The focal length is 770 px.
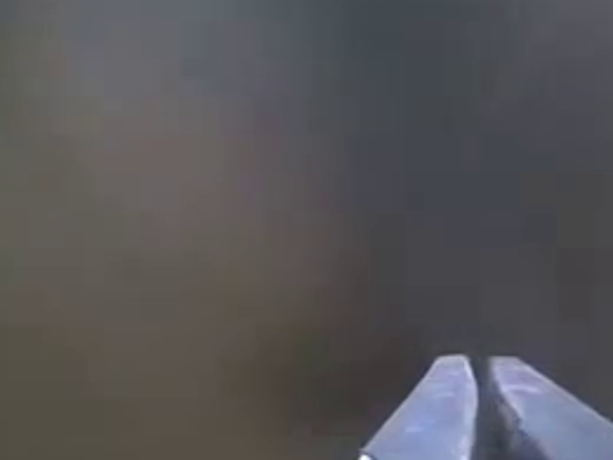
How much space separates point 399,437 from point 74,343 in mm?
181

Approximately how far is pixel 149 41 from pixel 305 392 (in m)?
0.118

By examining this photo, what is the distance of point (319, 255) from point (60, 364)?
8.4cm

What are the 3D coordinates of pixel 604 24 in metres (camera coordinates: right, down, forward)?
(0.094, -0.065, 0.231)

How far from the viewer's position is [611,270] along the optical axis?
222mm

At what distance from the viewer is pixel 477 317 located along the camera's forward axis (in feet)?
0.738

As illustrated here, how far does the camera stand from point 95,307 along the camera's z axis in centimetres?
23.9

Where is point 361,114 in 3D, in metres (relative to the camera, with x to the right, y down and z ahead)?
(0.018, -0.036, 0.237)

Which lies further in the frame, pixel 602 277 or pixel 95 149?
pixel 95 149

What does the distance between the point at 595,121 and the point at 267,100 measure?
0.102 m

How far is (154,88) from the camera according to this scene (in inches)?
9.63

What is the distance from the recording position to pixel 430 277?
0.749 ft

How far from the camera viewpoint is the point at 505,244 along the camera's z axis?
0.743 feet

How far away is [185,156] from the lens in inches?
9.50

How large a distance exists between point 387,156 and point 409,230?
2.4 centimetres

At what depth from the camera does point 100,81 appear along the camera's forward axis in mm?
247

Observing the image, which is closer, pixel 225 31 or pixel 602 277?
pixel 602 277

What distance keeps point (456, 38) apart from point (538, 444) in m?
0.184

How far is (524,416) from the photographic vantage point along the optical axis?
80 mm

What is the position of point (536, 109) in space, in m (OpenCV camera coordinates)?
(0.072, -0.038, 0.230)
